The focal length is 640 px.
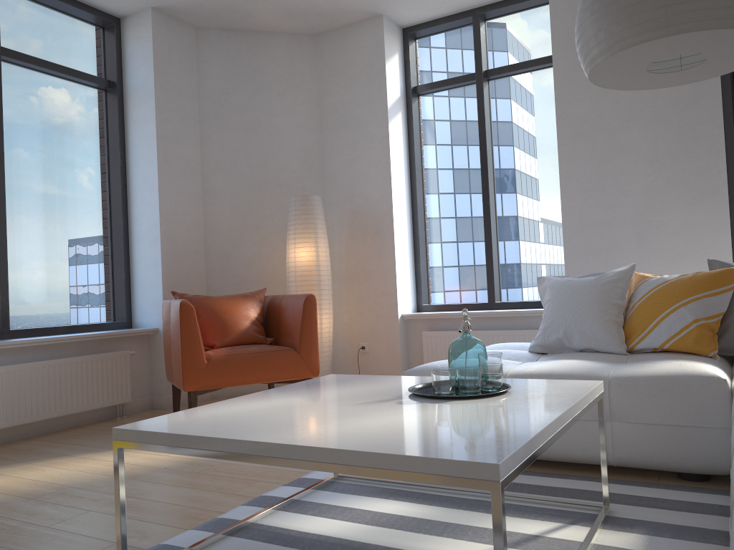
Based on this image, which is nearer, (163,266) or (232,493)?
(232,493)

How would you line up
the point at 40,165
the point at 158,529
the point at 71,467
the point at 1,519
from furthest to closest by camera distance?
the point at 40,165, the point at 71,467, the point at 1,519, the point at 158,529

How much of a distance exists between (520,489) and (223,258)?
11.1 feet

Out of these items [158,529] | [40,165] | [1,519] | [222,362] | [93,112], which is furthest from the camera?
[93,112]

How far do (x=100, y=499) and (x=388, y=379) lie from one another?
4.16 feet

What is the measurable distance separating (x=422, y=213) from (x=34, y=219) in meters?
2.94

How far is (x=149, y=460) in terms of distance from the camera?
10.4 feet

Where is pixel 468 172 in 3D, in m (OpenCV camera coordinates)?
(0.83, -0.84, 5.20)

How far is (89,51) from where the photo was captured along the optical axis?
4.80 metres

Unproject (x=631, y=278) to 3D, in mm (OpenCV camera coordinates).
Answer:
(1333, 16, 3200)

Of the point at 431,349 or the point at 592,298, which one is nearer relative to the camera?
the point at 592,298

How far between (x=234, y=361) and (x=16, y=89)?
94.8 inches

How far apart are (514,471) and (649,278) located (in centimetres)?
222

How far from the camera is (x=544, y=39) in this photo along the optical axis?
193 inches

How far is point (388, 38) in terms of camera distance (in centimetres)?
514

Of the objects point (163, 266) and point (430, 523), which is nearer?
point (430, 523)

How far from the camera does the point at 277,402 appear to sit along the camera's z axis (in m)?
2.01

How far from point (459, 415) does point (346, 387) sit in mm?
692

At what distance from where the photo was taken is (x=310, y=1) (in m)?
4.80

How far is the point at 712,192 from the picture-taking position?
12.9 ft

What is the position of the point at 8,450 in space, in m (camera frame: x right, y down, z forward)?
(-2.00, 0.98, 3.54)

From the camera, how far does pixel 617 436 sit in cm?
246

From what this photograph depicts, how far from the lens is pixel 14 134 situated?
4263 millimetres
